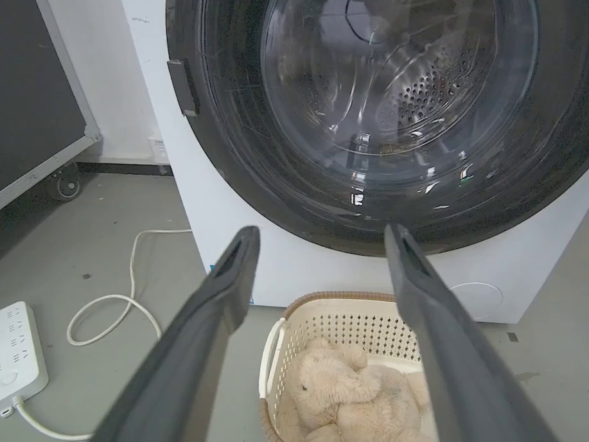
- For this image, determine the depth of the steel drum at (x=429, y=96). (Unit: inches)
If something is missing from the image, reply "absent".
- ~15.1 inches
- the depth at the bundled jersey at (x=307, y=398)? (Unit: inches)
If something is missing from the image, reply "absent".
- absent
- What's the camera's distance to the point at (x=298, y=212)? (Unit: inches)
- ~17.3 inches
